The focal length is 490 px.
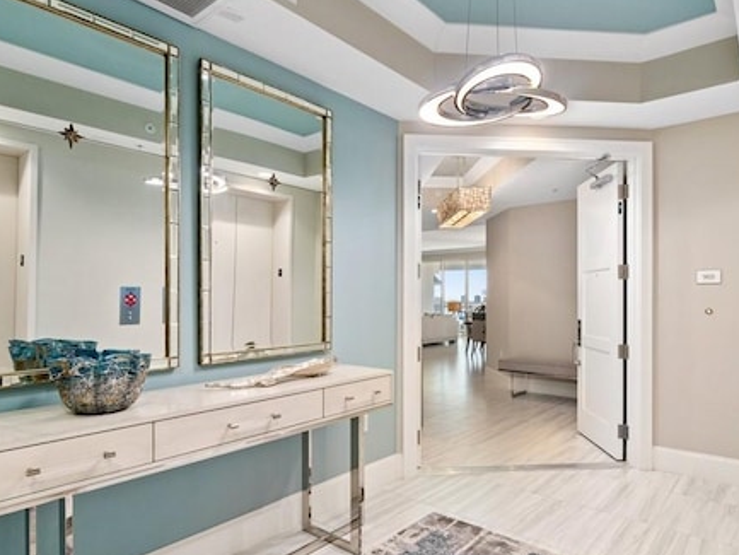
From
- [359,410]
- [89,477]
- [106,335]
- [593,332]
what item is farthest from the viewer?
[593,332]

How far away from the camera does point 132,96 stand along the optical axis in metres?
2.24

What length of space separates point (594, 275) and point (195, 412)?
3582 mm

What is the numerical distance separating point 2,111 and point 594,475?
3.96m

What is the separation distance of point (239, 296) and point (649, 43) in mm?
3026

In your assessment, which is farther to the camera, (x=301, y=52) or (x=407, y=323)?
(x=407, y=323)

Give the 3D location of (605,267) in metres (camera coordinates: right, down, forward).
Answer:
(1.97, -0.08, 4.06)

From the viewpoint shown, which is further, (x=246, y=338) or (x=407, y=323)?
(x=407, y=323)

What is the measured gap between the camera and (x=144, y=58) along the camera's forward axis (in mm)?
2265

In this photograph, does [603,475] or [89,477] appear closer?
[89,477]

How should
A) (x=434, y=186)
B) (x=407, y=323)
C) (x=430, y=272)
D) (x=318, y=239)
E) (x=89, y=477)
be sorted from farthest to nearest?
(x=430, y=272), (x=434, y=186), (x=407, y=323), (x=318, y=239), (x=89, y=477)

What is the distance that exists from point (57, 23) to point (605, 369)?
414 cm

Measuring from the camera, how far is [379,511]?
297 cm

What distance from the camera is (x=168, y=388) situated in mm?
2260

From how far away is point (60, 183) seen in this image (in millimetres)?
2052

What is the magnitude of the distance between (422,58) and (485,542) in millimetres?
2878

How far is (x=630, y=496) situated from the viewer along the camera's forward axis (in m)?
3.13

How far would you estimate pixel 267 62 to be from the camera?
109 inches

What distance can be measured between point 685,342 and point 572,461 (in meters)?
1.24

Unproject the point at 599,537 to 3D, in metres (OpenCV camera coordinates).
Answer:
(1.27, 1.43, 2.60)

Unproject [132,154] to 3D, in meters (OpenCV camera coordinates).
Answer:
(-1.02, -0.53, 2.23)

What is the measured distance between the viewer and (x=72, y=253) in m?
2.07

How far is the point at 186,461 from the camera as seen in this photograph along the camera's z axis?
5.97ft
